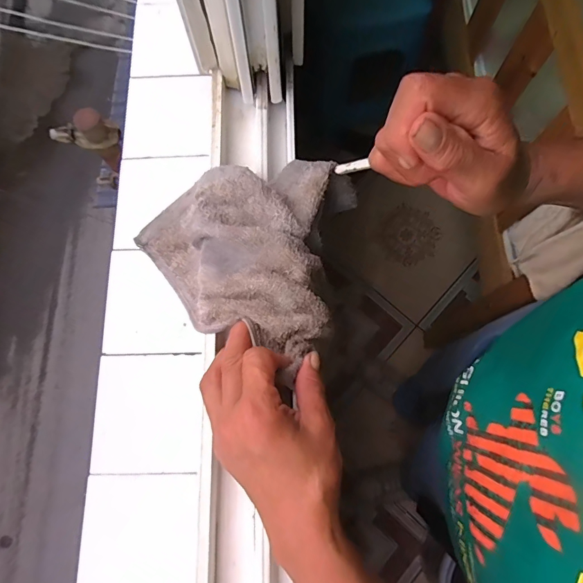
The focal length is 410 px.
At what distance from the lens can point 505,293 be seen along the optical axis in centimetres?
76.0

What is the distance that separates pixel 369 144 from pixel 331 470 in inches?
47.56

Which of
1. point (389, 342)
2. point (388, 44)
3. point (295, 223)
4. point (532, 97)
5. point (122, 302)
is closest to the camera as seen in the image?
point (295, 223)

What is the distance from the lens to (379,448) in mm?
1217

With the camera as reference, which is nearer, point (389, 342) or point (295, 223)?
point (295, 223)

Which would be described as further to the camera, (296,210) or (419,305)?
(419,305)

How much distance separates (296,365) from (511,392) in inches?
6.03

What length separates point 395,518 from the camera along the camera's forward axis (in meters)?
1.126

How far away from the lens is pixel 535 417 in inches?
10.06

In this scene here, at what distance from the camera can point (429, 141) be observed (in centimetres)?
20.7

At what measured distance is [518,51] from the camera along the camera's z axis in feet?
2.287

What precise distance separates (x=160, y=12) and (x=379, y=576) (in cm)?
122.9

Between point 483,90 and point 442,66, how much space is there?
1079mm

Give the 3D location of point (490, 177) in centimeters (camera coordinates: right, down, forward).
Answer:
(10.9, -6.3, 22.8)

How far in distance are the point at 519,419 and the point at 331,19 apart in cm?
116.8

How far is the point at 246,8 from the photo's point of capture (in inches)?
12.95

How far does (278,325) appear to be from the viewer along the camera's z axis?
326 mm

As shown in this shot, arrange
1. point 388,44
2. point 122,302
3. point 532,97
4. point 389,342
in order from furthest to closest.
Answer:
1. point 389,342
2. point 388,44
3. point 532,97
4. point 122,302

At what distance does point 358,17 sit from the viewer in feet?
3.585

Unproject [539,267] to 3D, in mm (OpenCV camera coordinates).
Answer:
(361, -35, 603)

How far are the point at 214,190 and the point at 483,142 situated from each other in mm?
219

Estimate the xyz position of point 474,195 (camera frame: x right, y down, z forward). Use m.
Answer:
(0.105, -0.055, 0.236)

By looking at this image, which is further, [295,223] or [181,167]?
[181,167]
